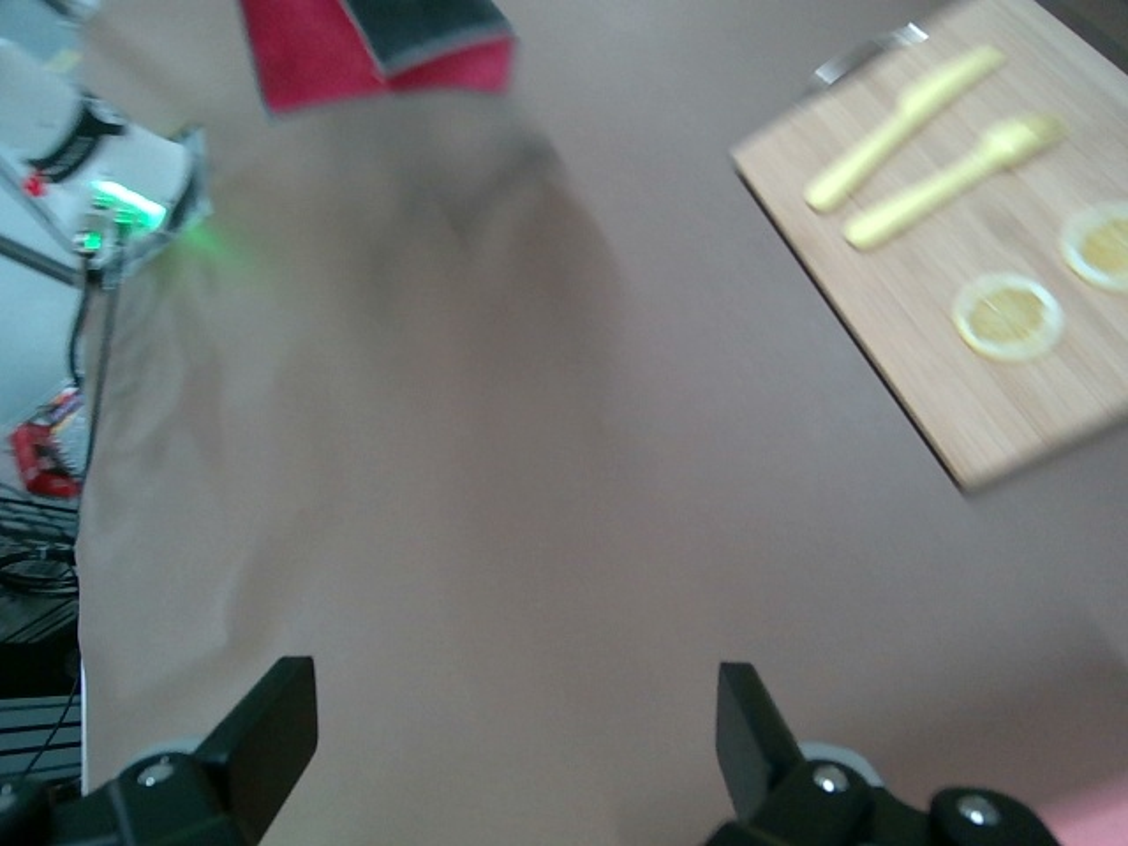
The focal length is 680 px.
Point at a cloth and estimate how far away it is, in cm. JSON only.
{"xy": [335, 51], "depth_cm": 52.4}
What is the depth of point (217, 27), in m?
1.072
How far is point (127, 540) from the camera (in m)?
0.792
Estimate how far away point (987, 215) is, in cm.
48.6
